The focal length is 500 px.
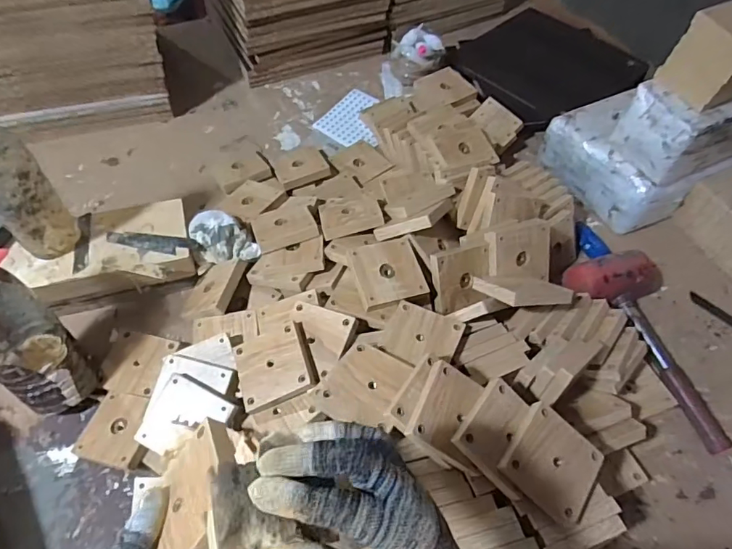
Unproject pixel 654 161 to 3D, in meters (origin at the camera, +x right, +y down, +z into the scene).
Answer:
(0.409, -0.158, 0.721)

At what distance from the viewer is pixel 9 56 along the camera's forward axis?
2.452 ft

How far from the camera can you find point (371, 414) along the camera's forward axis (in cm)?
48.7

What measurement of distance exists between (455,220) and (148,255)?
1.368 feet

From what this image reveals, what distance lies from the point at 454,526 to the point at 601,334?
29.6 cm

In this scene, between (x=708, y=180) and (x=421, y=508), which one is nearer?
(x=421, y=508)

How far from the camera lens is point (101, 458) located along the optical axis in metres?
0.551

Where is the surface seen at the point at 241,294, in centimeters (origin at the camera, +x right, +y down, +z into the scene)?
(-16.8, 2.8, 67.2)

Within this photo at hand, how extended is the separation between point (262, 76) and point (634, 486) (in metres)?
0.891

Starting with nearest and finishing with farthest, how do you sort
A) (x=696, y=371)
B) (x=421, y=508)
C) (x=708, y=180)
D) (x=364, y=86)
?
(x=421, y=508) < (x=696, y=371) < (x=708, y=180) < (x=364, y=86)

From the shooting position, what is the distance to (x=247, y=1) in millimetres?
859

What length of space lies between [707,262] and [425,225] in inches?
19.36

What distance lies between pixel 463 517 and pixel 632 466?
24.1 centimetres

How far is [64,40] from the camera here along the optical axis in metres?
0.760

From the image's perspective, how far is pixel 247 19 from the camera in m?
0.876

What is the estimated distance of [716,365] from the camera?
2.174ft

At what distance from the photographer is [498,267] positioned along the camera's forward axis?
2.109ft

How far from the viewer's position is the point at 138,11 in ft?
2.501

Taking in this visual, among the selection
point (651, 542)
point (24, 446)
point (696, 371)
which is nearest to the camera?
point (651, 542)

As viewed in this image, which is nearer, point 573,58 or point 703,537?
point 703,537

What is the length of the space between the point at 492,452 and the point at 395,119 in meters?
0.601

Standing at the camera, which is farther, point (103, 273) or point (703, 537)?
point (103, 273)

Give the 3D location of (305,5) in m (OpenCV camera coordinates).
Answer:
(-0.107, -0.475, 0.916)
